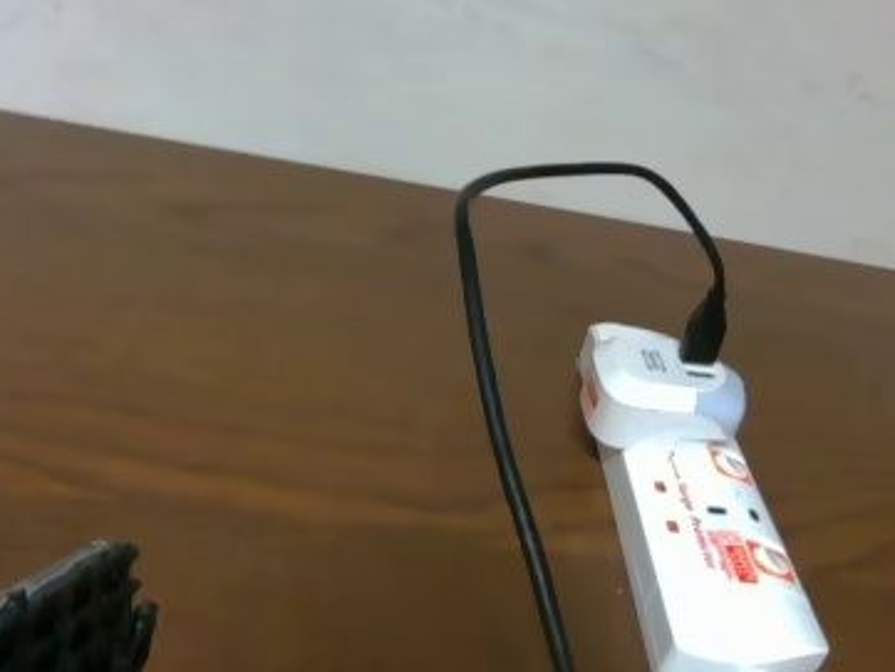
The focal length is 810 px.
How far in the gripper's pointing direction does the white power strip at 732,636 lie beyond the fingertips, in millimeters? 141 mm
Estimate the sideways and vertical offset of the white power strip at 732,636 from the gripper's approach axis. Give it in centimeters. right 7.5 cm, down 14.7 cm
